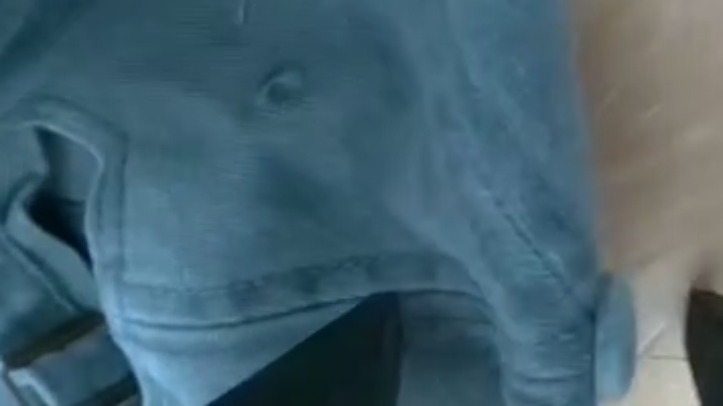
The camera depth at the surface at [598, 29] is 89 mm.
The distance between the lens and the surface at [490, 21] is 82 mm.
In the comparison between the surface at [545, 11] and the surface at [161, 281], the closer to the camera is the surface at [545, 11].
The range from the camera to the surface at [370, 82] is 97 mm.
Measured from the camera, the surface at [549, 315] is 94 mm away.
The surface at [478, 212] has a depth from the camera of 93 mm.
